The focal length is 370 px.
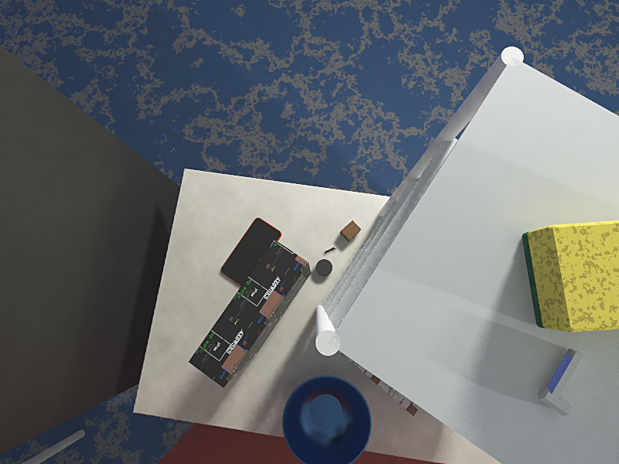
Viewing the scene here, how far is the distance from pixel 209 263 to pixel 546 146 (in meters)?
0.686

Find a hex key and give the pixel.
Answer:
[560,383]

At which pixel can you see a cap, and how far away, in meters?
(323, 267), 0.787 meters

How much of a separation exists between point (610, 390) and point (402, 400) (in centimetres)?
54.0

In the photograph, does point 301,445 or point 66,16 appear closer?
point 301,445

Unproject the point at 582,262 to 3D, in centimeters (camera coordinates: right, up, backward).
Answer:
(16.4, -1.8, -22.0)

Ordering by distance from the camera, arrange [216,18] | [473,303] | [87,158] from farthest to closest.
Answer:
[216,18]
[87,158]
[473,303]

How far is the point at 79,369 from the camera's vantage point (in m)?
0.722

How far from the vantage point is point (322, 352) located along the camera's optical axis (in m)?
0.245

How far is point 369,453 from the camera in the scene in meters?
1.237

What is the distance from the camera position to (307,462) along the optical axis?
68.5 centimetres

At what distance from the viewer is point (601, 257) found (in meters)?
0.220

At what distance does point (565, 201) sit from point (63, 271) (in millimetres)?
723

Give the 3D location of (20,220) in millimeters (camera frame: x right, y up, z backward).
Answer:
(-420, 17, -533)

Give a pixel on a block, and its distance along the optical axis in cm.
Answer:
(350, 230), 79.0 cm

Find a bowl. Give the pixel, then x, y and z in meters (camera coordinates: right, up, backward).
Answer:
(326, 421), at (0.036, -0.388, -0.750)

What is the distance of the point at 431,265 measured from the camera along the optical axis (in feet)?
0.830

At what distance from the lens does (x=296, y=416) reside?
2.422ft

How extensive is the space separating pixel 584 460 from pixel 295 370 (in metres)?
0.596

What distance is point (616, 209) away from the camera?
257mm

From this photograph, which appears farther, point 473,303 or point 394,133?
point 394,133
